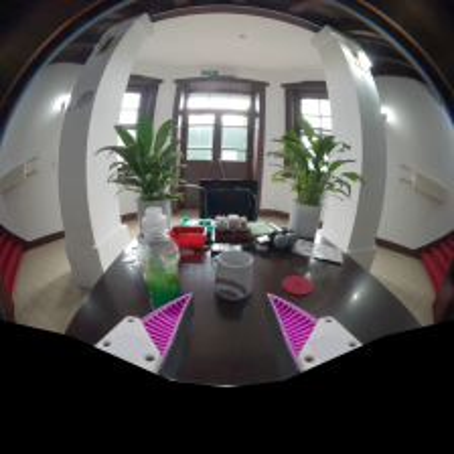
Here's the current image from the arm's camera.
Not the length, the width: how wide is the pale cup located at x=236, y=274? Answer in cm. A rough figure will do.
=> That'd be about 8 centimetres.
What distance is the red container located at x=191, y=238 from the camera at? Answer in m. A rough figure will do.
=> About 0.62 metres.
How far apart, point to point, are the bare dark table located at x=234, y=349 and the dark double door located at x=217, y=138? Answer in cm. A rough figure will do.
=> It's about 399 centimetres.
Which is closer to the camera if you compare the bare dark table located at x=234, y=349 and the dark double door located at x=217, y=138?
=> The bare dark table, I think.
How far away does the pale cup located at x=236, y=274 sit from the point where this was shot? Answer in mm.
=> I'd estimate 376 millimetres.
